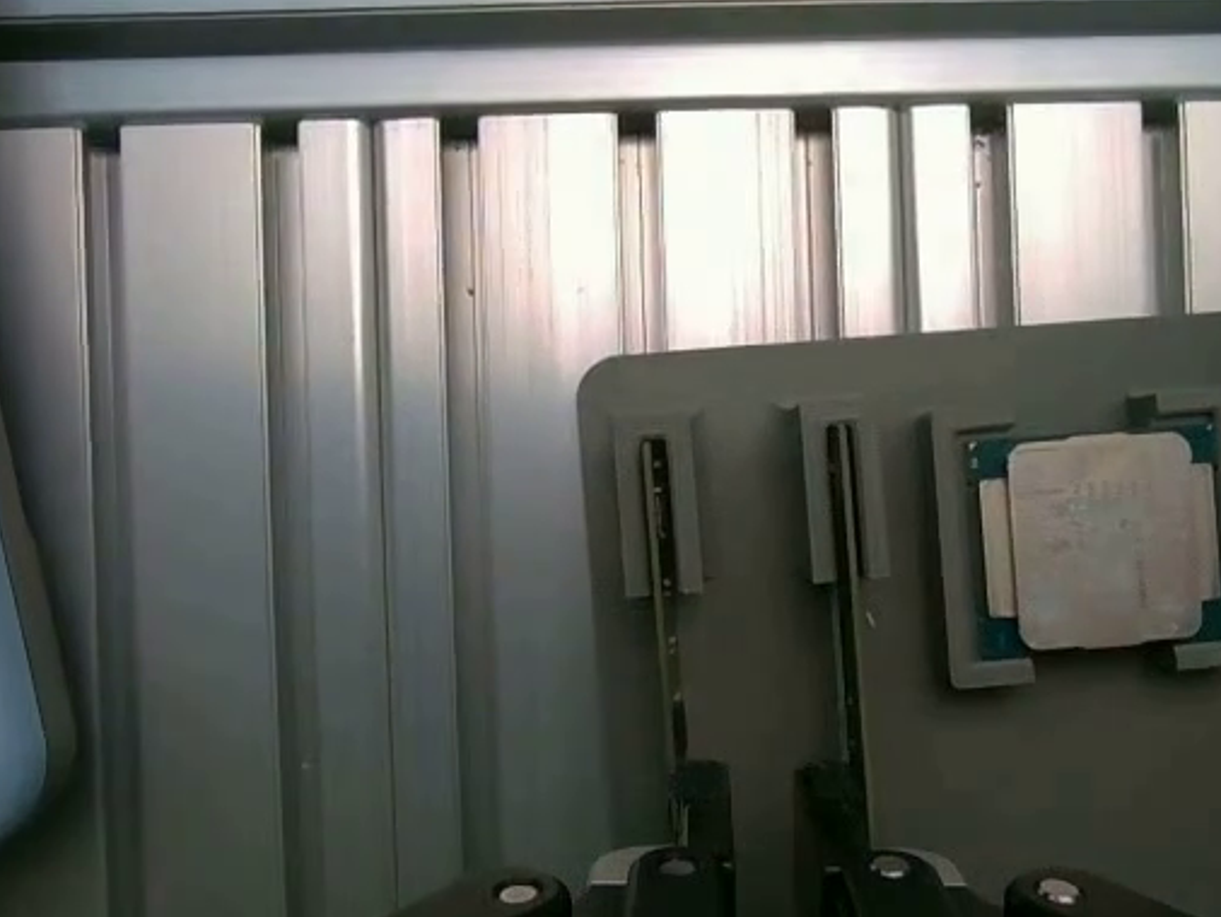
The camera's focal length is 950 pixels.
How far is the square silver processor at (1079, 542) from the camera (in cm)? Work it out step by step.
True size ≈ 4.8 cm
Opposite edges: (985, 549), (1217, 534)
Apparent size = √((1217 − 985)² + (549 − 534)²) = 232 px
Distance from the camera = focal length × true size / apparent size = 950 × 4.8 / 232 = 19.7 cm
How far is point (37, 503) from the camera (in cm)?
20.9
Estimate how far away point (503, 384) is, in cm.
21.4
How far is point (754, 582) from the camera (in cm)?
20.6
